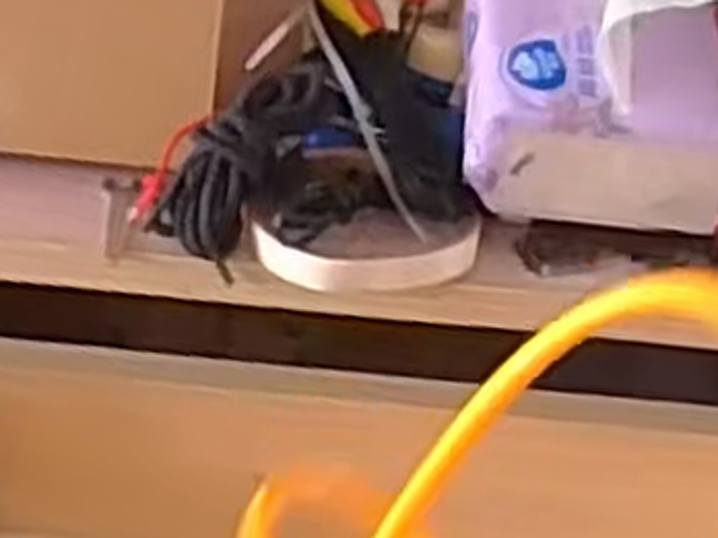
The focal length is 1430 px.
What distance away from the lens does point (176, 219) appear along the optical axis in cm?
56.2

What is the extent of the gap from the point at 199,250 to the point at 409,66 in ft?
0.452

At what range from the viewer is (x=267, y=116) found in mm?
551

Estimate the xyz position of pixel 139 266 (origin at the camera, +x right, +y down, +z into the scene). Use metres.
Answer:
(-0.086, -0.001, 0.562)

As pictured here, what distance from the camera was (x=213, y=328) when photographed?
82.1 cm

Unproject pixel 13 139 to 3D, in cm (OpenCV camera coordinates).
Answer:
(-14.4, -5.5, 59.4)

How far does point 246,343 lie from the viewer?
0.824 metres

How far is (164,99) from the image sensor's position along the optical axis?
587 millimetres

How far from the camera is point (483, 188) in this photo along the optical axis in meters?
0.563

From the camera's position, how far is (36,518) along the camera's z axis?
68.1 centimetres

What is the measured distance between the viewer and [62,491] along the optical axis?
2.240ft

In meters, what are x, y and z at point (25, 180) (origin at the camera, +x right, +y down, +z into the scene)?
(-0.138, -0.037, 0.591)

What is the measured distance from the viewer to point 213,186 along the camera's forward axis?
21.72 inches
